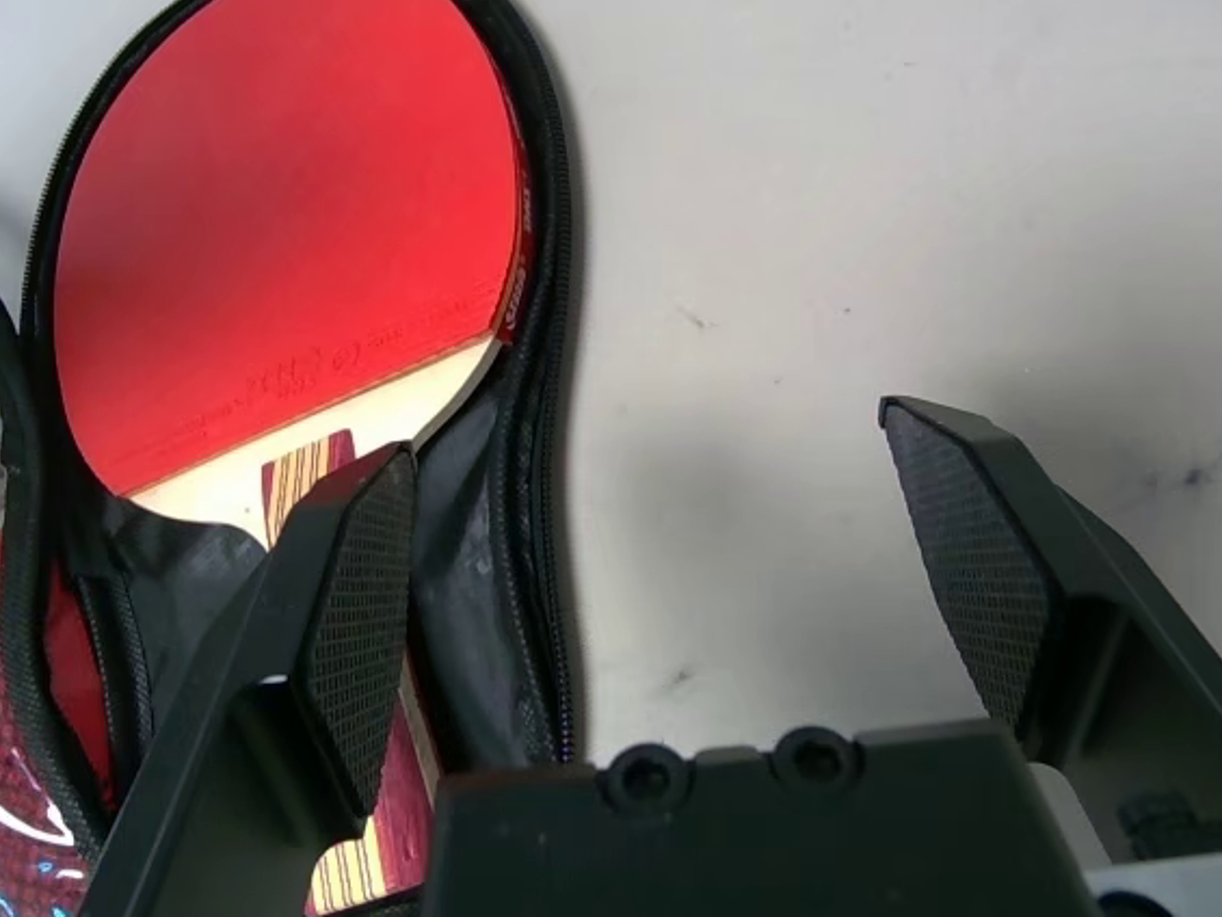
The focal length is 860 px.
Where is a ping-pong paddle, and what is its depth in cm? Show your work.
Pixel: (295, 256)
Edge pixels: (60, 392), (503, 93)
Span in pixels = sqrt((503 - 60)**2 + (392 - 93)**2) = 534 px
True span ~ 15.1 cm
Distance from the camera = focal length * true span / span in pixels = 860 * 15.1 / 534 = 24.3 cm
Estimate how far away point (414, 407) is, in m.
0.205
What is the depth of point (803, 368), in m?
0.194
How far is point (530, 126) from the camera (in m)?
0.222
